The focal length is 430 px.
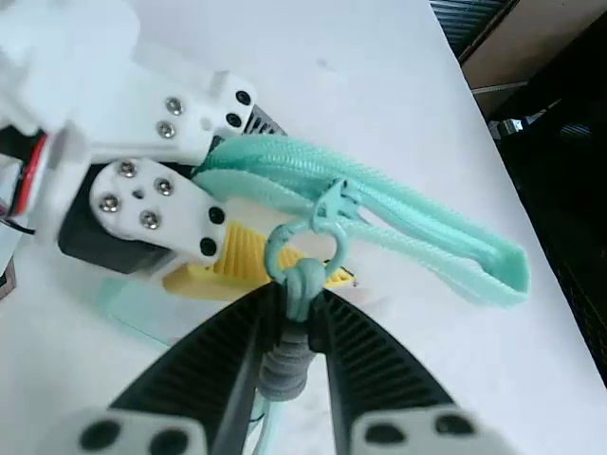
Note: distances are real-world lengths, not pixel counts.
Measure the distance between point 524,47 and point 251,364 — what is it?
1326 mm

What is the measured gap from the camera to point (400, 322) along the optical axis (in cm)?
38.0

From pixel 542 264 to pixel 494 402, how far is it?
0.174 metres

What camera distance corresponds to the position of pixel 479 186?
48.4cm

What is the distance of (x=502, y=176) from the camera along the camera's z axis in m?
0.506

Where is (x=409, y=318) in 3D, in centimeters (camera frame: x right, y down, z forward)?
(8.7, 8.1, 38.5)

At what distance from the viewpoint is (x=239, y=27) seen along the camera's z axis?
0.407 meters

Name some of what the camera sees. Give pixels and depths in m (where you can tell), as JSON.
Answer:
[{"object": "green cord", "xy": [302, 276]}, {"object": "grey bead", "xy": [285, 366], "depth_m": 0.144}, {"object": "zip slider", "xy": [338, 204], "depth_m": 0.132}]

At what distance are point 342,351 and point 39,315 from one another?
0.768 feet

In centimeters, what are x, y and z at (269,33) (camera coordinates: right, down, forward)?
(-4.2, -19.1, 42.1)

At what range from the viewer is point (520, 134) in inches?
27.47

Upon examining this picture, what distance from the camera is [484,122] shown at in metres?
0.525

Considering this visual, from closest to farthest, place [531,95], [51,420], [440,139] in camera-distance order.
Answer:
[51,420] → [440,139] → [531,95]

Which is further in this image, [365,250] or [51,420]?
[365,250]

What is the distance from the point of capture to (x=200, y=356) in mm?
100

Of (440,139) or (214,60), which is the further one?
(440,139)

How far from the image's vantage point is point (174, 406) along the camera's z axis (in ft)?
0.273

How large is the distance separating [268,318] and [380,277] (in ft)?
0.890
